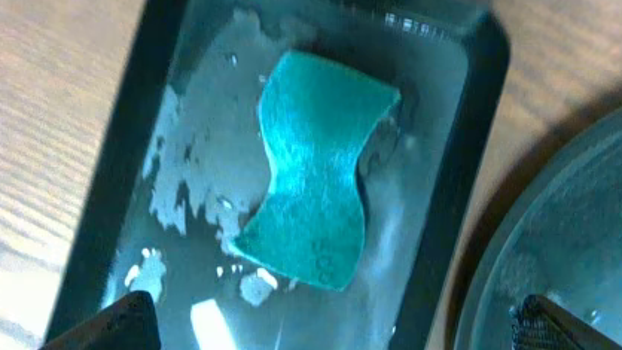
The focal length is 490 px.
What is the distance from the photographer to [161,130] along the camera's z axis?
0.285 metres

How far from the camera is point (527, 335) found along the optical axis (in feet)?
0.300

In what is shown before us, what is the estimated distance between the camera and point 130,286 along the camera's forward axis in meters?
0.290

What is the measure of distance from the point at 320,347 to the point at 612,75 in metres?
0.243

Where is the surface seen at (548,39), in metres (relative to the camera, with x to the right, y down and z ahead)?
(0.145, -0.083, 0.283)

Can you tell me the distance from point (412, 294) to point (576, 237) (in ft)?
0.342

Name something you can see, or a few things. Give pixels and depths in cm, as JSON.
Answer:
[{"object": "teal sponge", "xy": [314, 167], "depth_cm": 25.6}, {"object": "small rectangular black tray", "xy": [140, 73], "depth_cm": 26.1}]

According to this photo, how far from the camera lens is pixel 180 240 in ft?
0.946

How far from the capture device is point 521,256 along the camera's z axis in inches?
11.16

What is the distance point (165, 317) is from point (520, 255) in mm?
212

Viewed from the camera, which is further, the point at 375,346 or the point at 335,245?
the point at 375,346

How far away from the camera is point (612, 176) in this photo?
28.0 centimetres

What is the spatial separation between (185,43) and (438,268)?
0.195 meters

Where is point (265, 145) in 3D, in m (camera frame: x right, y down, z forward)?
(-0.024, -0.017, 0.266)

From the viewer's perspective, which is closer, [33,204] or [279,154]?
[279,154]

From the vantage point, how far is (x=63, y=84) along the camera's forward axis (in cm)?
28.6

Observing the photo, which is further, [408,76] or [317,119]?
[408,76]

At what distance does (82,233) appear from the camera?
258 mm
